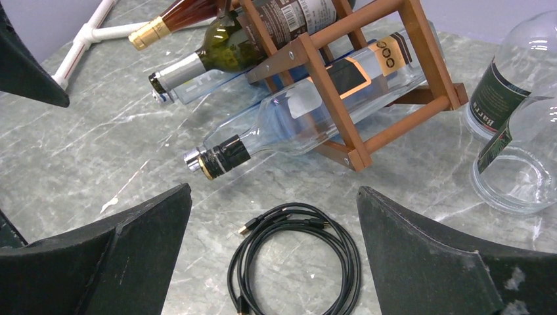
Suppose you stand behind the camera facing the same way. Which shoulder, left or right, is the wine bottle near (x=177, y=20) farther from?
right
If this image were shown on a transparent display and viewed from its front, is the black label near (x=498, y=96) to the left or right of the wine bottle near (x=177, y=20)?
right
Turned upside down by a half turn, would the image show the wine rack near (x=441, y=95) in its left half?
yes
